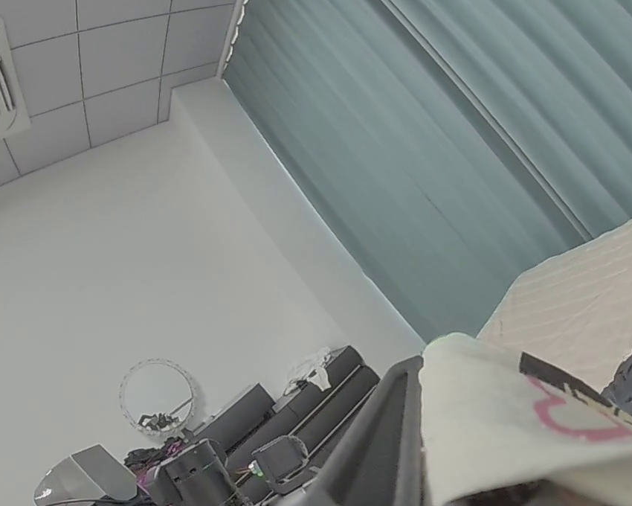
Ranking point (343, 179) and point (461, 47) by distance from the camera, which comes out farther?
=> Point (343, 179).
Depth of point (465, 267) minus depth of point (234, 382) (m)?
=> -0.56 meters.
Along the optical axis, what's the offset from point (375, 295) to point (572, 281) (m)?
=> -1.78 meters.
